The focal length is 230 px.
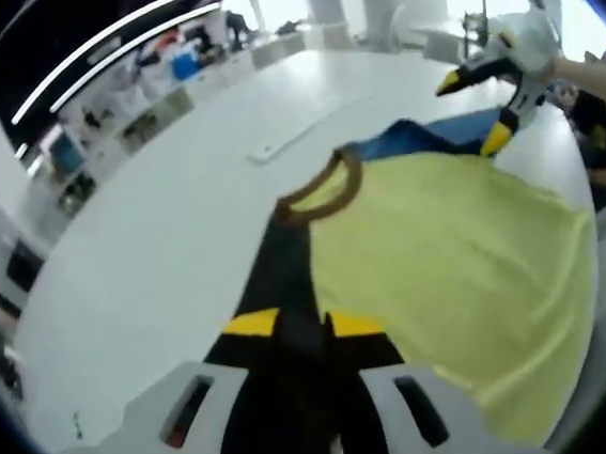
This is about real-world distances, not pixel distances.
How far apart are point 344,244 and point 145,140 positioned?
453.3 centimetres

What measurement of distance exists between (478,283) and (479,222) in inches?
2.90

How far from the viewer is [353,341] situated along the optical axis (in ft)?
0.285

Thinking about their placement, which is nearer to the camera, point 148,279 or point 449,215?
point 449,215

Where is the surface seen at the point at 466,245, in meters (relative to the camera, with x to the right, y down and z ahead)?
(0.172, 0.021, 0.194)

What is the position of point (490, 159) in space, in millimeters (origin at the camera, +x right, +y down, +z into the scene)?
(281, -96, 244)

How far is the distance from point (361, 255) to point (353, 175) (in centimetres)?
11.9

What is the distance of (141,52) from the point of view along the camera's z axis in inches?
130.15

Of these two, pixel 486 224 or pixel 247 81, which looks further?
pixel 247 81

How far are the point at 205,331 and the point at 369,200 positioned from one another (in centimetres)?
23.9

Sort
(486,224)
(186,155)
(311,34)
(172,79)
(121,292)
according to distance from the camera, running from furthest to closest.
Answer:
(311,34) > (172,79) > (186,155) > (121,292) > (486,224)

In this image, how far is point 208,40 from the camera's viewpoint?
278.2cm

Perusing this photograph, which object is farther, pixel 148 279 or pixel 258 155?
pixel 258 155

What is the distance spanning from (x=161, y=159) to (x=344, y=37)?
11.870 feet

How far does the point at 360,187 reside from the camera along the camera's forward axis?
0.909 ft

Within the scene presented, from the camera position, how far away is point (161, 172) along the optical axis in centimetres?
45.7

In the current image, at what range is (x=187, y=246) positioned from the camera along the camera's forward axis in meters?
0.293

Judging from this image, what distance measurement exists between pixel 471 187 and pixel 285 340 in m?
0.279

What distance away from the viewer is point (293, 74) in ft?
2.160

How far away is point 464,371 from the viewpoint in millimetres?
128

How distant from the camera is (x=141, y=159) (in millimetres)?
563

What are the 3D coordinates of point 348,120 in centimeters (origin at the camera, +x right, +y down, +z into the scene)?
(8.7, -19.9, 38.7)

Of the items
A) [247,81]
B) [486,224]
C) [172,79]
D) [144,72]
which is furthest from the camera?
[172,79]
